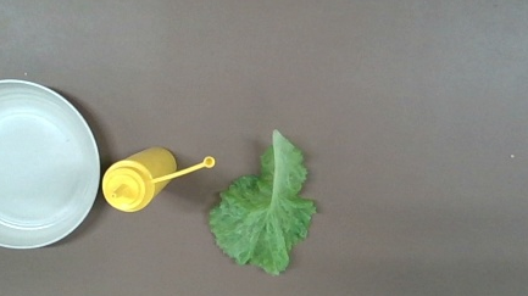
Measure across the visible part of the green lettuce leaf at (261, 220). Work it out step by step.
True size ≈ 13.4 cm
Opposite edges: (232, 256), (305, 169)
Size in pixels = sqrt((305 - 232)^2 + (256 - 169)^2) = 114 px
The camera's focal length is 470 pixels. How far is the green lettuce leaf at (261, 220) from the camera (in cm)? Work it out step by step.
Depth = focal length * true size / size in pixels = 470 * 13.4 / 114 = 55.2 cm
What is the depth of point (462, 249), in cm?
56.7
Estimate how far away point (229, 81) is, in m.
0.55
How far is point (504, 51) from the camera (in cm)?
53.7
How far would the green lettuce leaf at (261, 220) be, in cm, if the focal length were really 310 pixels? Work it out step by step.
Depth = focal length * true size / size in pixels = 310 * 13.4 / 114 = 36.4 cm
